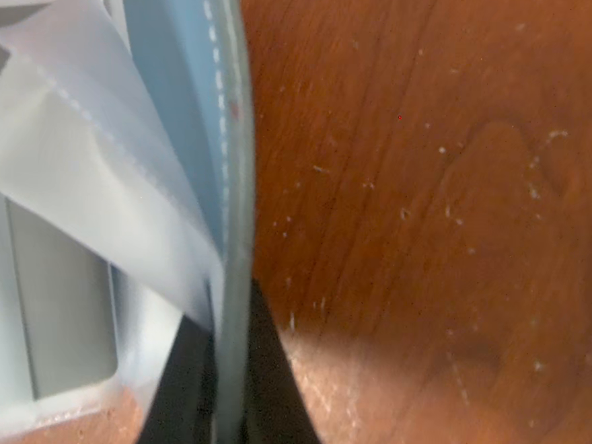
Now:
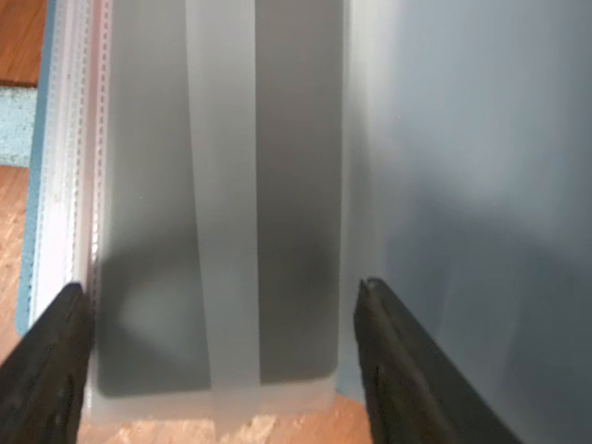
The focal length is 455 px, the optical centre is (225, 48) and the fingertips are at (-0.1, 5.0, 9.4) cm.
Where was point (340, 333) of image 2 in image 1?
[116, 333]
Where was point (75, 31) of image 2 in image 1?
out of view
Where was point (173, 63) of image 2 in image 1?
out of view
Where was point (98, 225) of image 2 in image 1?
out of view
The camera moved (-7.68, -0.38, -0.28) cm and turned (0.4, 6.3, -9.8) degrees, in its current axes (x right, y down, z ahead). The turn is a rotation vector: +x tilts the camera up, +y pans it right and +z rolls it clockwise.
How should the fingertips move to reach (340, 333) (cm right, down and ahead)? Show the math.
Same point in image 1: (116, 333)
Lens distortion: small
Without the rotation = (116, 333) rotated by (-0.4, -6.3, 9.8) degrees = (11, 321)
Parallax in x = 11 - 340 = -329 px
Pixels from centre = 11 - 225 = -214 px
Depth = (focal length · move right - pixels from centre · move ahead) / parallax = (455 · (-7.68) - (-214) · (-0.28)) / (-329) = (-3494.4 - 59.92) / (-329) = -3554.32 / (-329) = 10.8 cm
Right of the camera ≈ 2.7 cm
Down from the camera ≈ 6.4 cm
Offset = (right, down, depth) - fingertips = (2.7, 6.4, 10.8) - (-0.1, 5.0, 9.4) = (2.8, 1.4, 1.4) cm
If I closed now, would that point be between the fingertips? maybe
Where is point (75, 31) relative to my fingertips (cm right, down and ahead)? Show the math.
Same point in image 1: out of view, so can't triangulate
Depth by eye ≈ 9.8 cm
Right of the camera = (x - centre x) · depth / focal length = (75 - 225) · 9.8 / 455 = -3.2 cm
Down from the camera = (y - centre y) · depth / focal length = (31 - 48) · 9.8 / 455 = -0.4 cm
Offset = (right, down, depth) - fingertips = (-3.2, -0.4, 9.8) - (-0.1, 5.0, 9.4) = (-3.1, -5.4, 0.4) cm
If I closed now, would that point be between the fingertips? no
